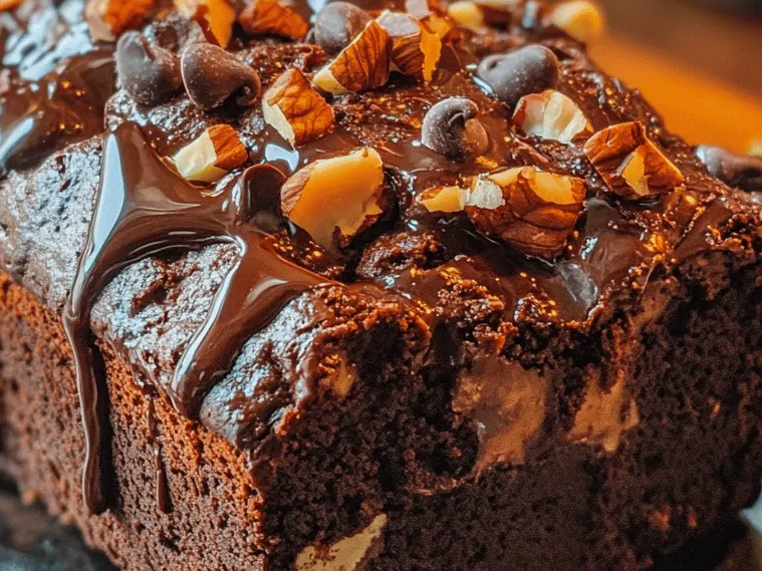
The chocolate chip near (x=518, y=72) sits 34 centimeters from the camera.
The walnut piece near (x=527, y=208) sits 31 centimeters from the camera.
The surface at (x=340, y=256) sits 32 centimeters from the camera.
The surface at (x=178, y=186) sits 33 centimeters from the camera.
